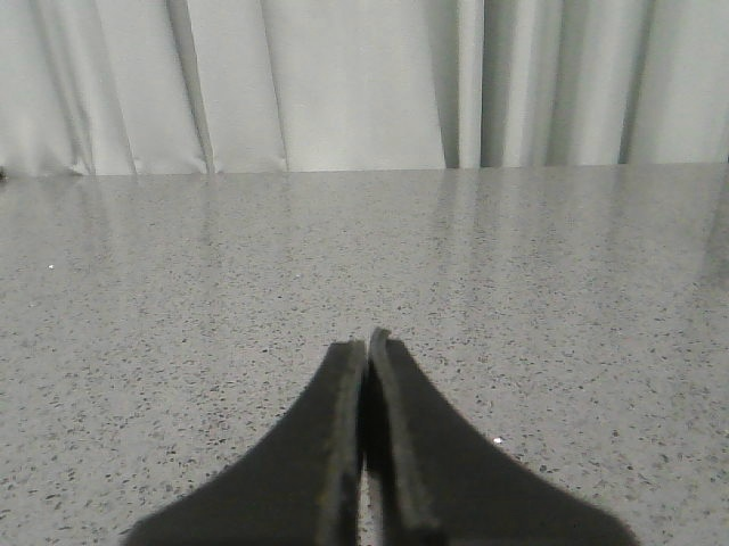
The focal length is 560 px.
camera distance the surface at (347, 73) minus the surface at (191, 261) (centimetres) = 21.0
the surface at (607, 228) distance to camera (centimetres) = 48.1
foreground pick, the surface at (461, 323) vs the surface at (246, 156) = surface at (461, 323)
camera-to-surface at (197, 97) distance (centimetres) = 63.3
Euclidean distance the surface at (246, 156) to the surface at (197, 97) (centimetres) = 8.4
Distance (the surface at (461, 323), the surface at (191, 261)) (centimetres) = 21.3
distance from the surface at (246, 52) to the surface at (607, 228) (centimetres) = 41.0
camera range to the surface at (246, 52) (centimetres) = 61.1
